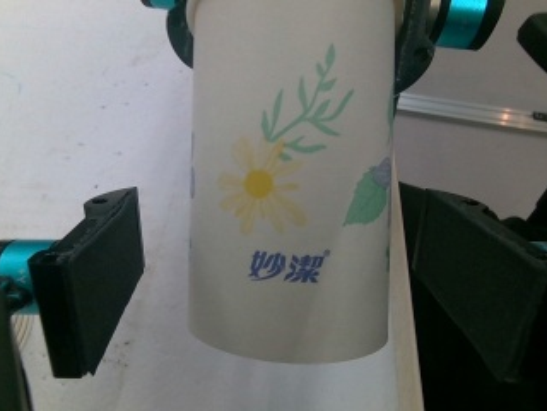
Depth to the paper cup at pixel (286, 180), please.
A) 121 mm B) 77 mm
B
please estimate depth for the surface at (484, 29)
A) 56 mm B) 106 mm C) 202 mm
B
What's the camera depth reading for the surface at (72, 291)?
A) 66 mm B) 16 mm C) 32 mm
A
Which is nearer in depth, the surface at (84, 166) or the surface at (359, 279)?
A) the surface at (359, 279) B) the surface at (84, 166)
A
